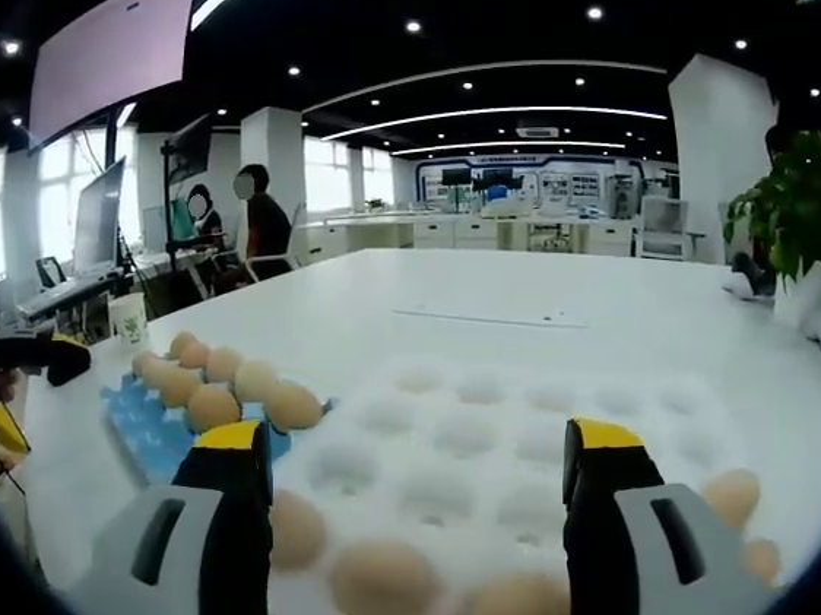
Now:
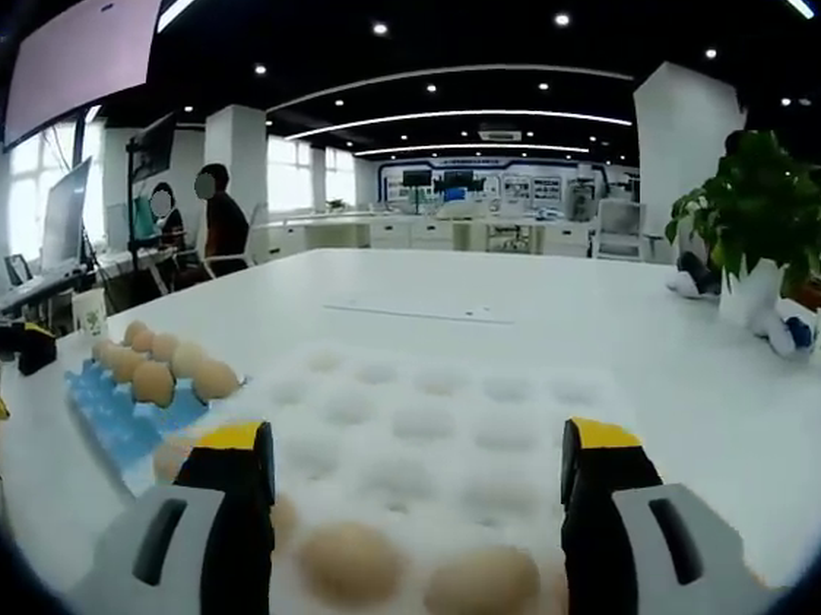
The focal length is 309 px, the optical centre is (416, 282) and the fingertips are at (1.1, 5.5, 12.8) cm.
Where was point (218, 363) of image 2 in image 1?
[293, 383]
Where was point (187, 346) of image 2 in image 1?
[253, 365]
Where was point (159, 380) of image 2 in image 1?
[222, 408]
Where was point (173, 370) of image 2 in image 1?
[236, 392]
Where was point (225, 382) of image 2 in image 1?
[305, 407]
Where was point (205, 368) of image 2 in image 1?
[278, 391]
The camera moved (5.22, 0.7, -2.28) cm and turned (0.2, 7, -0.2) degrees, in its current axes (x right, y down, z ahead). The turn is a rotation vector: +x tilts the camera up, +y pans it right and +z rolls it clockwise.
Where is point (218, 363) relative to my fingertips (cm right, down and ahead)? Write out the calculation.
Same point in image 1: (293, 383)
Lens distortion: too large to triangulate
Depth ≈ 20.6 cm
Right of the camera ≈ -16.0 cm
Down from the camera ≈ 6.5 cm
Offset = (right, down, depth) - fingertips = (-16.0, 6.5, 20.6) - (1.1, 5.5, 12.8) = (-17.1, 1.0, 7.8) cm
Between the fingers? no
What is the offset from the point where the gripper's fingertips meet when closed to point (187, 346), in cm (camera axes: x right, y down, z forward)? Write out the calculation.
Same point in image 1: (253, 365)
Lens distortion: too large to triangulate
Depth ≈ 22.0 cm
Right of the camera ≈ -20.9 cm
Down from the camera ≈ 5.9 cm
Offset = (right, down, depth) - fingertips = (-20.9, 5.9, 22.0) - (1.1, 5.5, 12.8) = (-22.0, 0.4, 9.2) cm
Between the fingers? no
